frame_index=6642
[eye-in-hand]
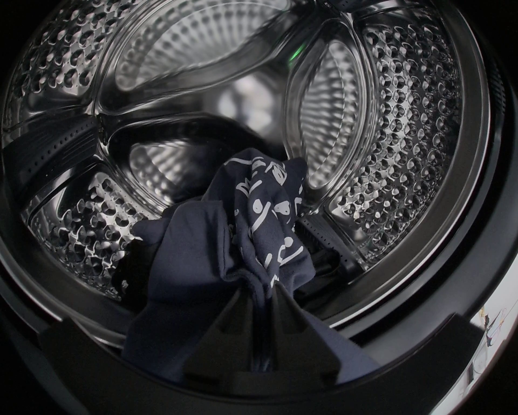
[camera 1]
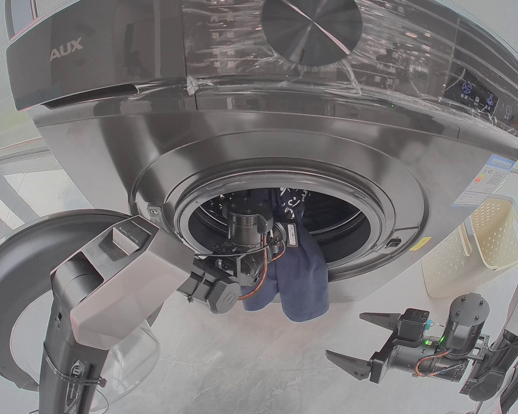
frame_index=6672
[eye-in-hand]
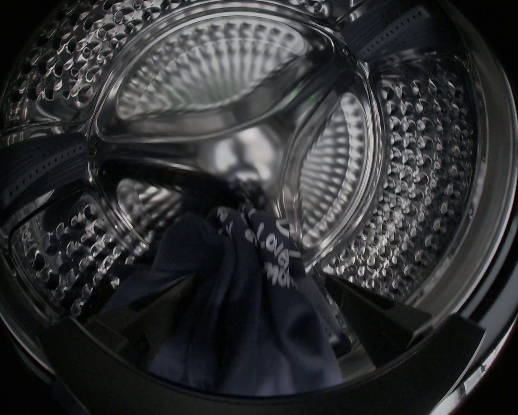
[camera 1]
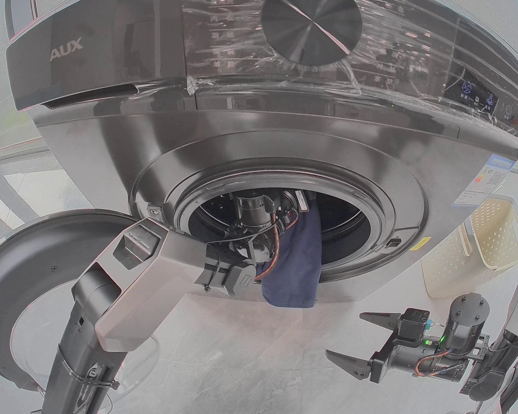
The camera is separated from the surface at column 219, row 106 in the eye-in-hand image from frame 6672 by 124 mm.
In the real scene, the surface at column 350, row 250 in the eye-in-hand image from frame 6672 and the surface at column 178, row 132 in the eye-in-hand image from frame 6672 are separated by 310 mm, point to point.
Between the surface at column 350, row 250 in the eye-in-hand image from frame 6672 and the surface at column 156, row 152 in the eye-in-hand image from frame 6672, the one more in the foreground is the surface at column 156, row 152 in the eye-in-hand image from frame 6672.
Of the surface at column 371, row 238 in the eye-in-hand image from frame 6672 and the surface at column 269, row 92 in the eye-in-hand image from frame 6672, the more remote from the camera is the surface at column 371, row 238 in the eye-in-hand image from frame 6672.
